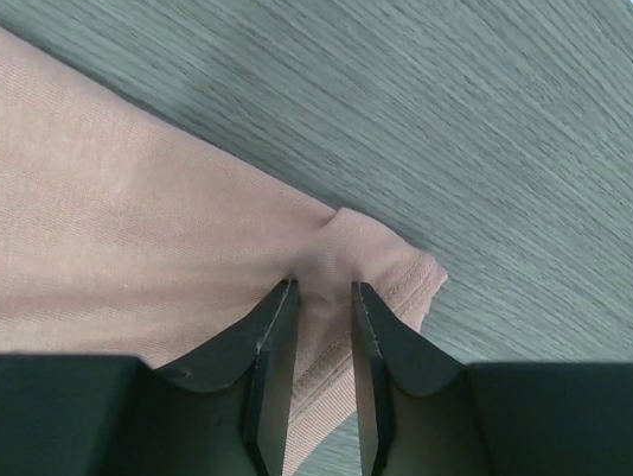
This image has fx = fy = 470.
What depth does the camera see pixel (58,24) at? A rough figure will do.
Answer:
Looking through the camera, pixel (58,24) is about 12 cm away.
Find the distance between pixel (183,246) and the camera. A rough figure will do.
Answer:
Seen from the camera, pixel (183,246) lies at a depth of 14 cm.
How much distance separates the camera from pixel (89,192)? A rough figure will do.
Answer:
The distance from the camera to pixel (89,192) is 13 cm.
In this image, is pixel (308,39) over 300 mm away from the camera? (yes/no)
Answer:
no
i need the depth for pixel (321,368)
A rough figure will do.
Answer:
In camera coordinates, pixel (321,368) has a depth of 16 cm.
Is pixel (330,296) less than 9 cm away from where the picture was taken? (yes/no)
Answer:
no
